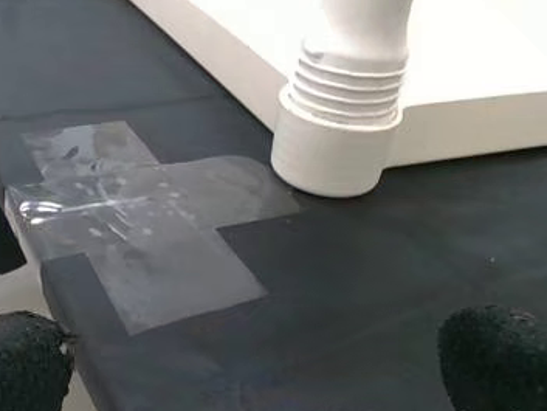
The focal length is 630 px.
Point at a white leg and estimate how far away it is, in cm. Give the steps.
Location: (340, 115)
Edge pixels: (305, 39), (407, 57)
Size in pixels = √((407 − 305)² + (57 − 39)²) = 104 px
Actual size ≈ 4.4 cm
Distance from the camera = focal length × actual size / size in pixels = 630 × 4.4 / 104 = 26.7 cm
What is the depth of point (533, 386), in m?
0.077
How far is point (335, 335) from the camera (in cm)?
21.8
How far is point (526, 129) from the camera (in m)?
0.336
